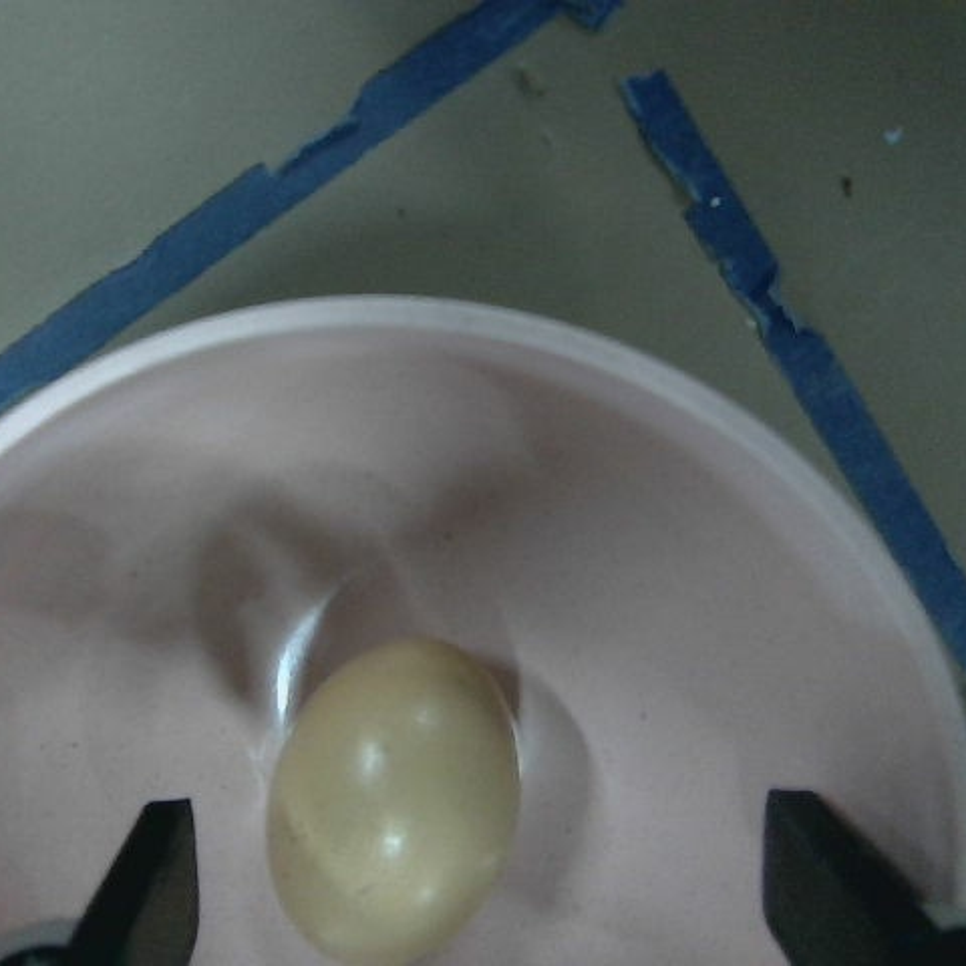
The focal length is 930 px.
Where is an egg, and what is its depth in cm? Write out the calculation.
Position in the image: (397, 773)
Edge pixels: (270, 801), (518, 801)
Apparent size = 518 - 270 = 248 px
Physical size ~ 4.2 cm
Distance from the camera = focal length * physical size / apparent size = 930 * 4.2 / 248 = 15.8 cm
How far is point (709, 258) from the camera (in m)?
0.171
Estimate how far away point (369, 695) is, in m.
0.154
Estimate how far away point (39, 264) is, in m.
0.172
